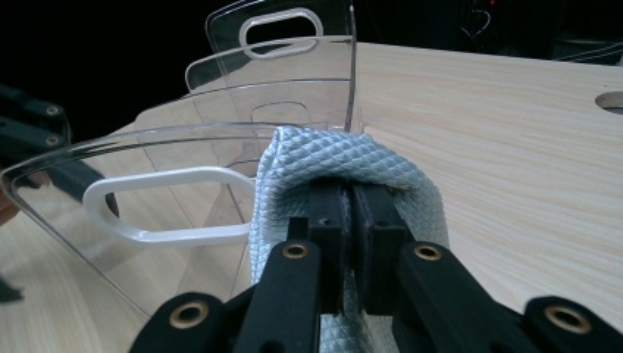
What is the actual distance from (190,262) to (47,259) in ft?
0.507

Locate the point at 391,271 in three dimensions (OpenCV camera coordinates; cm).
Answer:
(1.8, 2.2, 7.3)

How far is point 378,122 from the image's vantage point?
371 millimetres

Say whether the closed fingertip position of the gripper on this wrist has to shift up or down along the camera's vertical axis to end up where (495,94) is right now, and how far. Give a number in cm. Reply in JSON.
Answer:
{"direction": "up", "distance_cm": 10.1}

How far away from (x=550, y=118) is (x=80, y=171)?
390mm

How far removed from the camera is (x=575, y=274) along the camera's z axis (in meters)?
0.195

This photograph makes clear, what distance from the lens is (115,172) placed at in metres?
0.149

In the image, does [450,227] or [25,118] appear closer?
[25,118]

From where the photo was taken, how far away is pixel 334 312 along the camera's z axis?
76 millimetres

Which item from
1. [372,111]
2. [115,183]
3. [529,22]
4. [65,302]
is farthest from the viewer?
[529,22]

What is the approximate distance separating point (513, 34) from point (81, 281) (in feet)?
6.394

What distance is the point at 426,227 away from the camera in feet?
0.330

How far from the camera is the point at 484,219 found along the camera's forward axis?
239 mm

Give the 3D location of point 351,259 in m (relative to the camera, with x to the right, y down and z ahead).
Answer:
(0.011, 0.022, 0.086)

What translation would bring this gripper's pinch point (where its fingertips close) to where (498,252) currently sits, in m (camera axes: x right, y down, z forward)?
(0.119, 0.045, 0.104)

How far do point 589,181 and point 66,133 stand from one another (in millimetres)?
363

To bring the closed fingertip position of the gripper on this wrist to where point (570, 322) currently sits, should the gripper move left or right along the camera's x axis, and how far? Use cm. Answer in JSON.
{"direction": "right", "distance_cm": 3.4}

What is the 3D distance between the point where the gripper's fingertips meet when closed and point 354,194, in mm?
23

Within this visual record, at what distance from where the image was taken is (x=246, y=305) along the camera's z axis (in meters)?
0.065

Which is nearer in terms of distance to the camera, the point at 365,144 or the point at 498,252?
the point at 365,144

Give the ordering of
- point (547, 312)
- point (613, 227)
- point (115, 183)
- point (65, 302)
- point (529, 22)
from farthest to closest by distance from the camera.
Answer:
point (529, 22) → point (65, 302) → point (613, 227) → point (115, 183) → point (547, 312)

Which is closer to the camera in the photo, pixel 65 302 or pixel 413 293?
pixel 413 293

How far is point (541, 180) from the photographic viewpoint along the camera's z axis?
0.845ft

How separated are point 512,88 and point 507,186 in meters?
0.174

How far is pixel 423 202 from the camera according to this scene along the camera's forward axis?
3.88 inches

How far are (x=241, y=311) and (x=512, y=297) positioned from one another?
0.630 feet

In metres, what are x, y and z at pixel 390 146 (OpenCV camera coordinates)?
(0.082, -0.031, 0.332)
